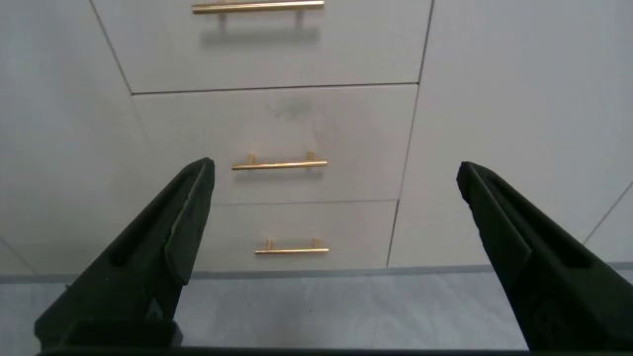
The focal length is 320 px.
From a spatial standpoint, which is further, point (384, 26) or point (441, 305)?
point (441, 305)

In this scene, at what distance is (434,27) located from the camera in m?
0.409

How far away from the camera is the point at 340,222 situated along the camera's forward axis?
0.663 meters

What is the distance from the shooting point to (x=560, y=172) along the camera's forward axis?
58.2 cm

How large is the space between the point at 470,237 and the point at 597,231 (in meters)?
0.279

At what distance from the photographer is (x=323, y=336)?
70.8 centimetres

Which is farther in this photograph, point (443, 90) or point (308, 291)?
point (308, 291)

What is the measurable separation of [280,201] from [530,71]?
1.464 ft

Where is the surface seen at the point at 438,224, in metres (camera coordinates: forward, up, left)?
(0.680, -0.100, -0.259)

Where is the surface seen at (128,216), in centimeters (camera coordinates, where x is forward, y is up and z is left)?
(63.9, -7.6, 37.0)

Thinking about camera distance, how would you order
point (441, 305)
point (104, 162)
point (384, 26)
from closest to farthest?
point (384, 26) < point (104, 162) < point (441, 305)

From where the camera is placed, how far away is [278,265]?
778 mm

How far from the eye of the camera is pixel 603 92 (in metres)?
0.474

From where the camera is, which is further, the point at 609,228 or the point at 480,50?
the point at 609,228

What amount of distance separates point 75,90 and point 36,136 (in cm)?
13.2

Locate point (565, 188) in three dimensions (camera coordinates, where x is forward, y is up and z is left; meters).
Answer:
(0.611, -0.021, -0.474)

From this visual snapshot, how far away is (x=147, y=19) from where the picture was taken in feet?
1.291

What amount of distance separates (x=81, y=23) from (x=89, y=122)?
0.154 meters

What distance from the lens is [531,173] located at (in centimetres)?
58.3

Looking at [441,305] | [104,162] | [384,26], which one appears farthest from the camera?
[441,305]

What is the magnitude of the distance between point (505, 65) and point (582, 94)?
13.8 centimetres

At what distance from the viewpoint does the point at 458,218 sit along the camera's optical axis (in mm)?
666

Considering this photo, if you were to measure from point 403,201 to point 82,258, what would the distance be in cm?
73.4
